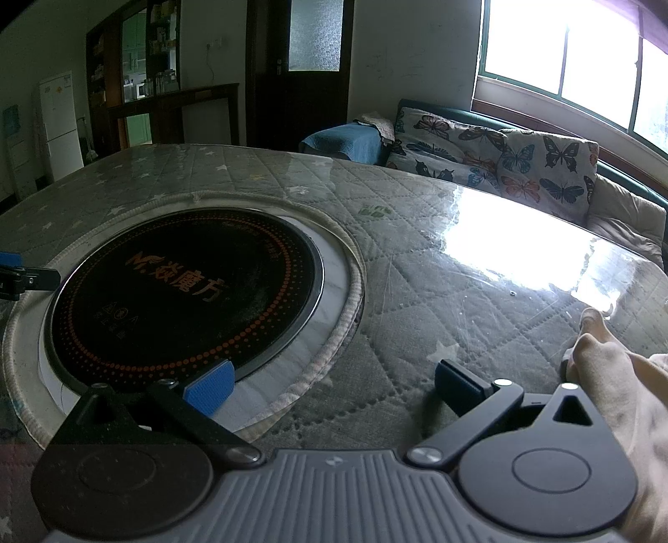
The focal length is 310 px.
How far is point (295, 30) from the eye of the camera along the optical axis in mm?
1810

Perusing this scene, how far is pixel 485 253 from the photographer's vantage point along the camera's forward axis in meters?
0.26

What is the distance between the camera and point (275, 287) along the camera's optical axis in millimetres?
215

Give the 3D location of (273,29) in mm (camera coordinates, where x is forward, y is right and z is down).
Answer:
(1758, -520, -2080)

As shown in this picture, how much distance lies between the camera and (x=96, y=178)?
0.41 meters

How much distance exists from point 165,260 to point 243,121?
241.3 cm

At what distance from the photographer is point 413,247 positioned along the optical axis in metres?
0.26

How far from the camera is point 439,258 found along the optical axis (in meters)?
0.25

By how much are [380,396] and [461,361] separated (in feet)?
0.17

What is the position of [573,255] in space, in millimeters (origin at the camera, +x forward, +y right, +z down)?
(281, 270, -41)

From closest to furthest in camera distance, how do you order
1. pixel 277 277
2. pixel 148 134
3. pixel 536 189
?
pixel 277 277 < pixel 536 189 < pixel 148 134

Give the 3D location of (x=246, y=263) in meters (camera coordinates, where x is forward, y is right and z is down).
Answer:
(0.233, -0.072, -0.021)

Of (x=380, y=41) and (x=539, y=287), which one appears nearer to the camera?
(x=539, y=287)

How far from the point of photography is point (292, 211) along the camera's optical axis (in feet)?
1.01

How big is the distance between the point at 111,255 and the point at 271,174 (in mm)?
237

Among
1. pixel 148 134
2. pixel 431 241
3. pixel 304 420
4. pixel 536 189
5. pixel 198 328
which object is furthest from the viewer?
pixel 148 134

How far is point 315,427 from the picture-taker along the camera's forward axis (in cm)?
13.0

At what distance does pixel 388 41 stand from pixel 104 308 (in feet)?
6.65

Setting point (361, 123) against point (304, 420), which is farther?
point (361, 123)

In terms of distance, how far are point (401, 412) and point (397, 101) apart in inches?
77.89

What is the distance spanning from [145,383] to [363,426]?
4.61 inches

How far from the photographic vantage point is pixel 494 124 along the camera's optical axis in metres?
1.39

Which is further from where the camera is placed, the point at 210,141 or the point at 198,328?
the point at 210,141
